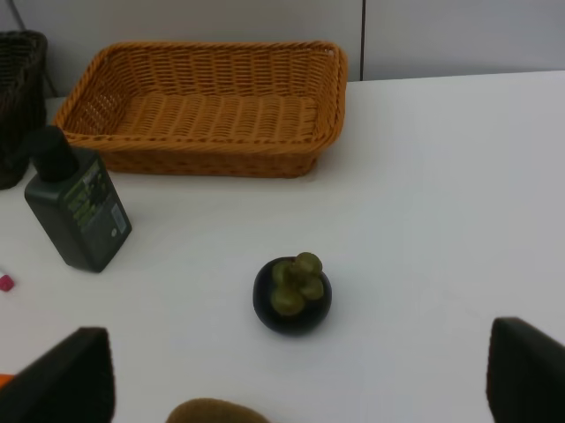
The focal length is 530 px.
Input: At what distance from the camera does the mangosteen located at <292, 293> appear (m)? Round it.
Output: I'd estimate 0.40 meters.
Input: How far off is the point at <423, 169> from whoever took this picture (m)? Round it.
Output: The depth is 0.56 meters.
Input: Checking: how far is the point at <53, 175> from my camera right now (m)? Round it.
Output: 0.43 meters or so.
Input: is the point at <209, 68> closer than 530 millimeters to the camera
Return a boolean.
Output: False
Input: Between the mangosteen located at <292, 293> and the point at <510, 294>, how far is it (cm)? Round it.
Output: Approximately 19 centimeters.
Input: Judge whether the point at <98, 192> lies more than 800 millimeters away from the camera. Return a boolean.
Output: False
